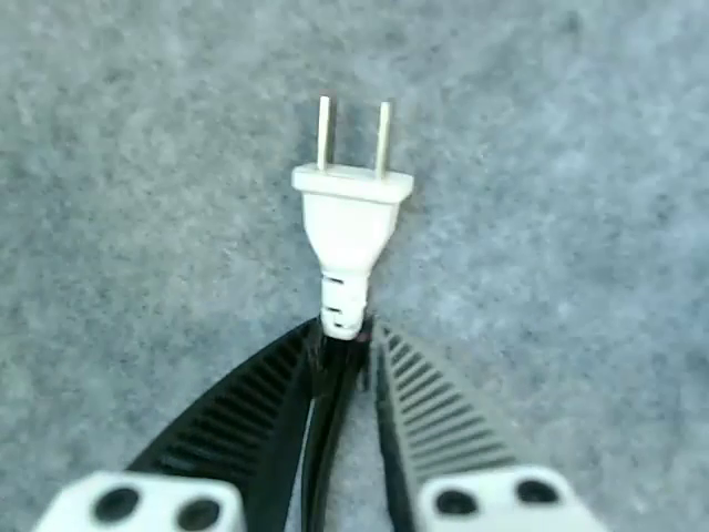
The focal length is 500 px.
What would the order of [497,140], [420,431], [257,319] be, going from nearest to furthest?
[420,431]
[497,140]
[257,319]

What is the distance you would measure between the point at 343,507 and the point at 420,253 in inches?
2.86

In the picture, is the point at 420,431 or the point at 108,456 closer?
the point at 420,431

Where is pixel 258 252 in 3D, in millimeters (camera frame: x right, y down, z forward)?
(-23, -4, 124)

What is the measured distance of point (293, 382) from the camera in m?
0.105

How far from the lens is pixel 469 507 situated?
0.074 metres

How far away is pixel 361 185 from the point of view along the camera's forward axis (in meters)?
0.105

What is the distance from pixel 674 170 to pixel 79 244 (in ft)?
0.462

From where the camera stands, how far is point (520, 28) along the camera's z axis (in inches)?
4.01

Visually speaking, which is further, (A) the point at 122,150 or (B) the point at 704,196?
(A) the point at 122,150

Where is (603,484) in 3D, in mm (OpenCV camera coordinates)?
(61, 53, 123)

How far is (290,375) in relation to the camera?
0.106m

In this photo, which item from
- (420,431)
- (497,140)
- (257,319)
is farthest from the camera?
(257,319)

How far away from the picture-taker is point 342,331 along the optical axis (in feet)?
0.388

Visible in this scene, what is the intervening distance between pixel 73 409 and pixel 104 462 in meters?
0.018

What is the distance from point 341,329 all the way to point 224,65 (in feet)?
0.217

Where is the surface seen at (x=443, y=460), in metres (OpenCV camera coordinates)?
(0.015, 0.031, 0.081)

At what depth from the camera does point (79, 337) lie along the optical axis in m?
0.138

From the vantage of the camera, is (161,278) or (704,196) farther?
(161,278)

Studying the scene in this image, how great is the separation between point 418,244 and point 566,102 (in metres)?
0.043

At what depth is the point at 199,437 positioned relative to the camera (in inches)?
3.55

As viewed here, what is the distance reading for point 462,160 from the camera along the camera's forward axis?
0.362 feet

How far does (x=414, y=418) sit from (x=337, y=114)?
0.067 m
